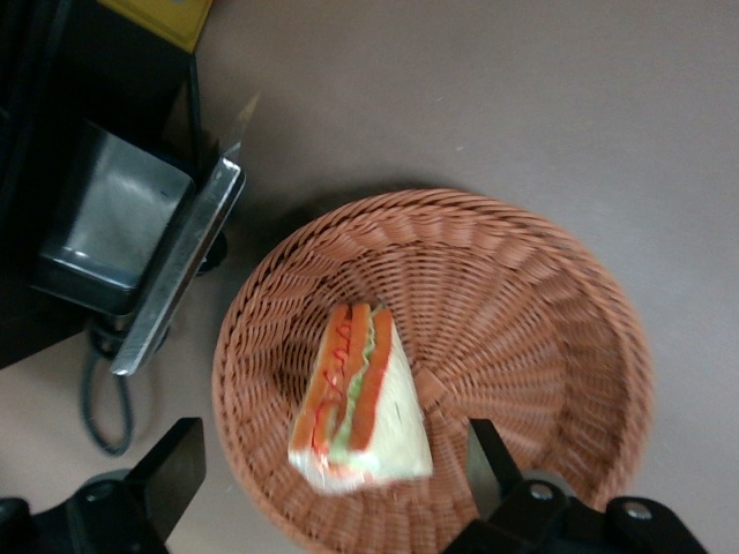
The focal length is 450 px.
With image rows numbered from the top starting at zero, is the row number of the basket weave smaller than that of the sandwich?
yes
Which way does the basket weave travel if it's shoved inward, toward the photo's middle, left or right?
left
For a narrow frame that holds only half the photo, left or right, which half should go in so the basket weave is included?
right
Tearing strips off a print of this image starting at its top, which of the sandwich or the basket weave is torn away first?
the basket weave
